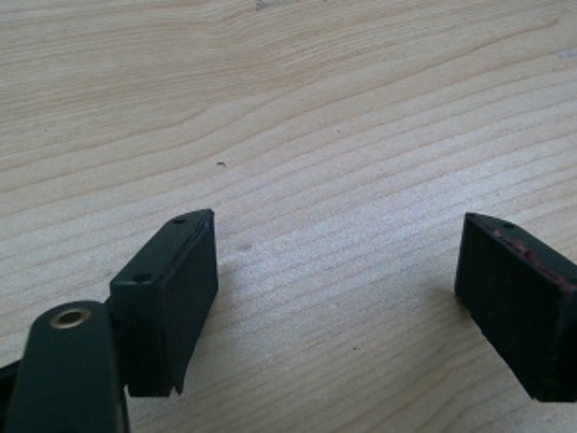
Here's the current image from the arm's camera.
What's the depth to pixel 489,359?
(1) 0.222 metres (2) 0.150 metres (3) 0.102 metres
3
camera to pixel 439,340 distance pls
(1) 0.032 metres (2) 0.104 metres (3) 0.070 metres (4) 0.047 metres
2
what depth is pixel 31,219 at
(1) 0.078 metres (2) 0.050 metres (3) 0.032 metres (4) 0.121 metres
4
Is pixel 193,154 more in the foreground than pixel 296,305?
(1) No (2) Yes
1
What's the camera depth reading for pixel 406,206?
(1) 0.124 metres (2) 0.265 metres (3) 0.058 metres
1
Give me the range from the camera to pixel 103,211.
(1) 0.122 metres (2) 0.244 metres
1
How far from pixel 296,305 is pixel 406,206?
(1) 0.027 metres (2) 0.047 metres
2
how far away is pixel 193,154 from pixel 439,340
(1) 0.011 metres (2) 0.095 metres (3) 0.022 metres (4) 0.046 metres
2
